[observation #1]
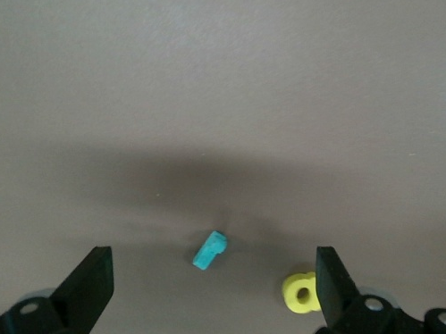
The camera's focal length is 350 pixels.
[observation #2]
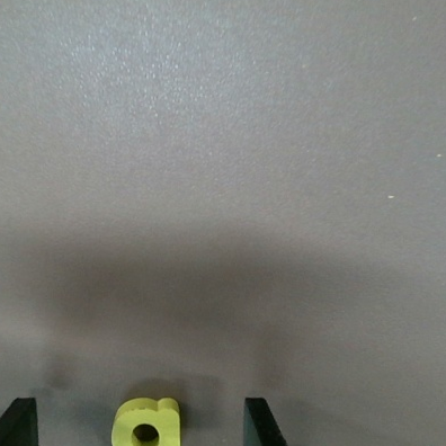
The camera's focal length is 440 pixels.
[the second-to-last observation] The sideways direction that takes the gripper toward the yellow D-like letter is right.
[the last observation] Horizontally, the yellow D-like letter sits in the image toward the left.
